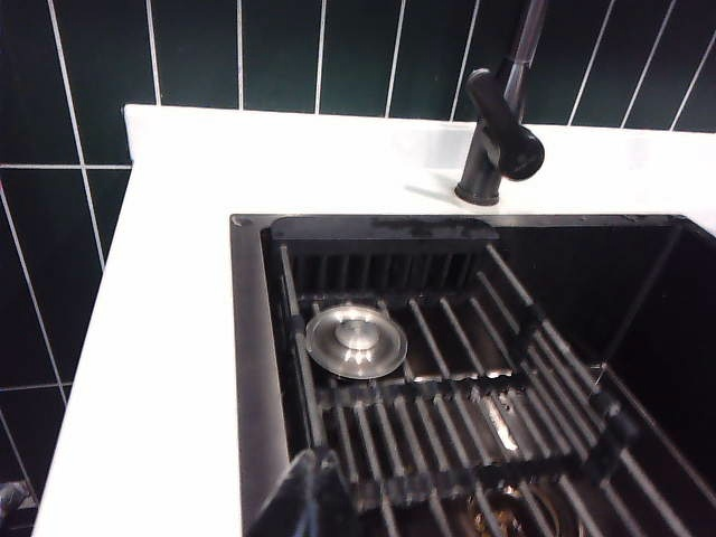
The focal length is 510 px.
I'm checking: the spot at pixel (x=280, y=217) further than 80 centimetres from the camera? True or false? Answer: false
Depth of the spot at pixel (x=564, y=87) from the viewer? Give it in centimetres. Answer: about 59 centimetres
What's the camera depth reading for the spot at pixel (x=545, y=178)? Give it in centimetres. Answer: about 62 centimetres
